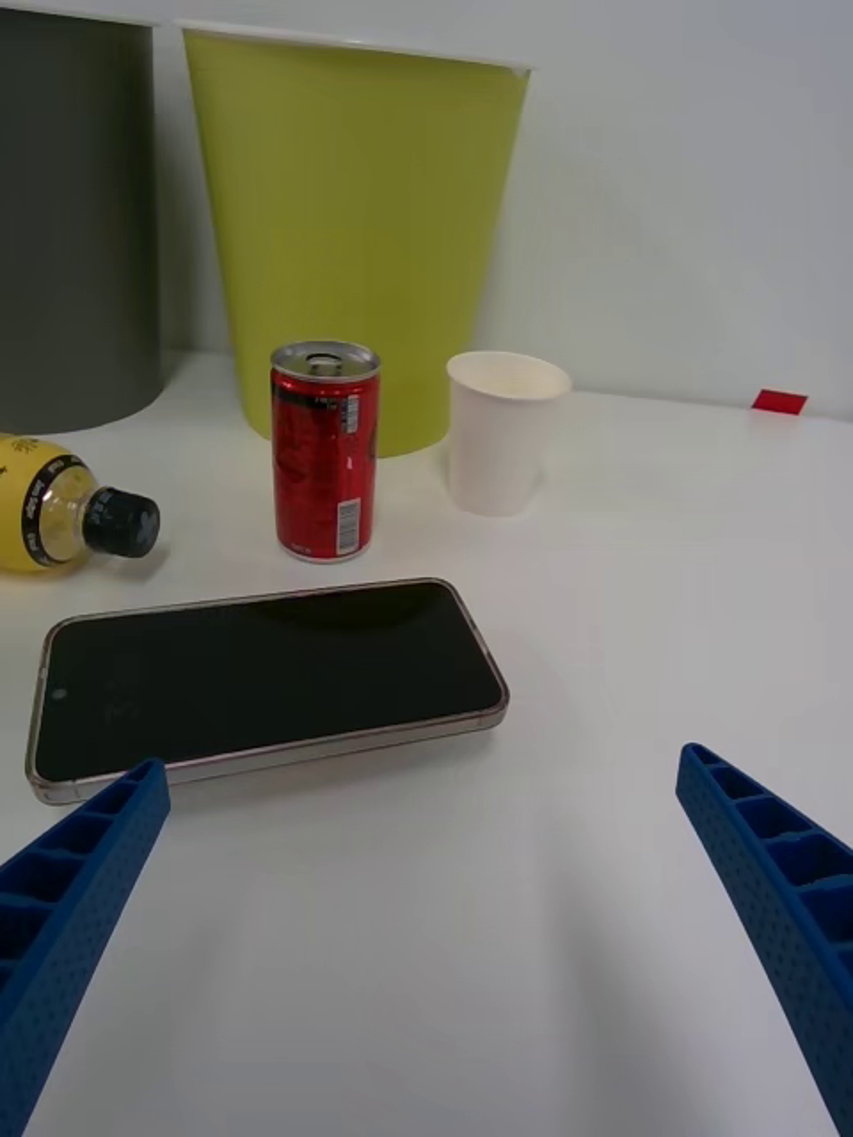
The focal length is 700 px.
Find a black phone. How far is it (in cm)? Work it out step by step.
Pixel: (262, 675)
Opposite edges: (32, 718), (481, 637)
Size in the image = sqrt((481 - 32)**2 + (718 - 637)**2) = 456 px
Real size ~ 16.3 cm
Distance from the camera = focal length * real size / size in the image = 700 * 16.3 / 456 = 25.0 cm
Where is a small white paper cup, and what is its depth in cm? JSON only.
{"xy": [500, 430], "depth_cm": 38.7}
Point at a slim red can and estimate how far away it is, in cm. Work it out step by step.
Pixel: (326, 448)
Opposite edges: (325, 341), (325, 562)
Size in the image = 562 - 341 = 221 px
Real size ~ 11.2 cm
Distance from the camera = focal length * real size / size in the image = 700 * 11.2 / 221 = 35.5 cm
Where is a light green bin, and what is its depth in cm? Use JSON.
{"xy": [356, 230], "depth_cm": 37.9}
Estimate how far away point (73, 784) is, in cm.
21.0
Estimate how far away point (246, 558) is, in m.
0.372
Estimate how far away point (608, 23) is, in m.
0.464
